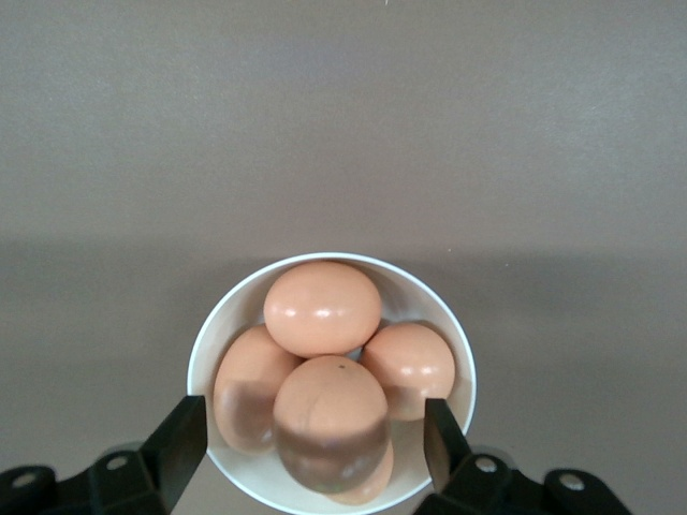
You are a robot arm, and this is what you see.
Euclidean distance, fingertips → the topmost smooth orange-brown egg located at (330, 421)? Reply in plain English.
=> It measures 2.1 cm.
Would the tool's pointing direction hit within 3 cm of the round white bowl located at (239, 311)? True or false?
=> False
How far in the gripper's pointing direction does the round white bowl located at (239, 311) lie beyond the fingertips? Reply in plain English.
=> Estimated 2.2 cm.
